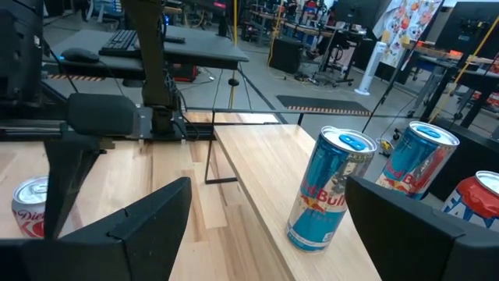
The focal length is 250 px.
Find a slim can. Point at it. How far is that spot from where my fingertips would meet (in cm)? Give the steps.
Where the fingertips would meet: pixel (271, 185), depth ~ 10.9 cm
Slim can: pixel (345, 147), depth ~ 22.1 cm
Ahead = object depth - fingertip depth = 22.1 - 10.9 = 11.2 cm
Right of the fingertips ~ 7.6 cm
Down from the fingertips ~ -1.4 cm
Distance = sqrt(ahead**2 + right**2 + down**2) = sqrt(11.2**2 + 7.6**2 + (-1.4)**2) = 13.6 cm
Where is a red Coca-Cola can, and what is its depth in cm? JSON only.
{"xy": [472, 202], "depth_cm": 23.3}
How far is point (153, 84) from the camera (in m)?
0.57
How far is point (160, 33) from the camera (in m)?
0.49
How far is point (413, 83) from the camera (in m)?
4.83
